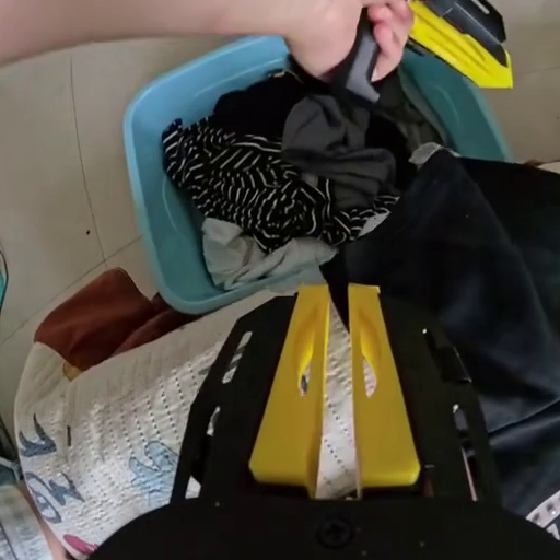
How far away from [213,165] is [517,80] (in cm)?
95.8

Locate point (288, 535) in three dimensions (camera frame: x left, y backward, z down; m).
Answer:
(0.001, -0.043, 0.043)

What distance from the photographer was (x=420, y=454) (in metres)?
0.056

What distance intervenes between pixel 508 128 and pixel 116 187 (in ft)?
4.049

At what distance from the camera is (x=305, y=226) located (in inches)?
22.62

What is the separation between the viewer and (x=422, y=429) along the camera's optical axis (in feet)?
0.198

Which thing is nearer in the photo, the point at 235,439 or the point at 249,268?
the point at 235,439

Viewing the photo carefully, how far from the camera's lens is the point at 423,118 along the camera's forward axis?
59.1 cm

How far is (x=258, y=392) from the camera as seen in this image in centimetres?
7.7

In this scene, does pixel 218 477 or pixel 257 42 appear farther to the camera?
pixel 257 42

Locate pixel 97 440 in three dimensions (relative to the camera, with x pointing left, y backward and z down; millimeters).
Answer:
(196, -271, 158)

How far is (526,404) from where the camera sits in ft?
0.596

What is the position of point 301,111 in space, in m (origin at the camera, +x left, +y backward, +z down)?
(-0.031, -0.583, -0.343)

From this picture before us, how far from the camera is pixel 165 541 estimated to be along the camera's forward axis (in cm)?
4.3

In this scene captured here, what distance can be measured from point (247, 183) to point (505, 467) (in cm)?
63.3

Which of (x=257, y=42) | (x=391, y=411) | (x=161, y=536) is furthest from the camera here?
(x=257, y=42)

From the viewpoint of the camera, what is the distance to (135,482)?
0.843 ft

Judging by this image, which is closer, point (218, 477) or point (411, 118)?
point (218, 477)

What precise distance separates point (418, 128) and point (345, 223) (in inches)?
11.55

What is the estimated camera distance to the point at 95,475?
26.0cm

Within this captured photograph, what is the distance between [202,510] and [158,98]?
0.723 meters

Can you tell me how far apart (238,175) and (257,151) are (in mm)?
63

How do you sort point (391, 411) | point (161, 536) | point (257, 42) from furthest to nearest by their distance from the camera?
point (257, 42) → point (391, 411) → point (161, 536)
